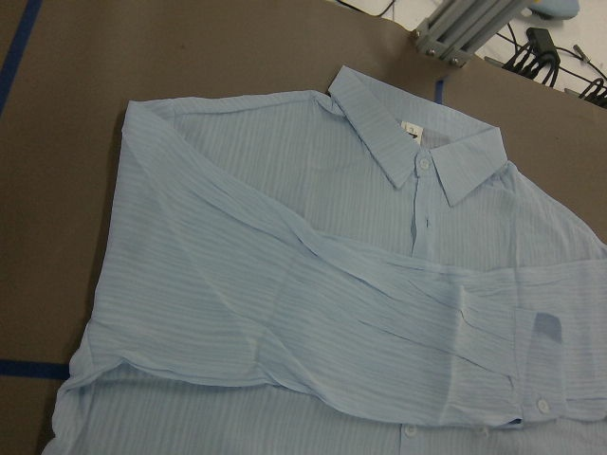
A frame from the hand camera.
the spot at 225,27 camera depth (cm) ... 41.9
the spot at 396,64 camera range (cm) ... 49.0
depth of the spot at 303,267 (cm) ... 37.5
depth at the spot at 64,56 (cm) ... 35.2
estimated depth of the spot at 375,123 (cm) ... 44.9
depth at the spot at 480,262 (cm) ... 45.1
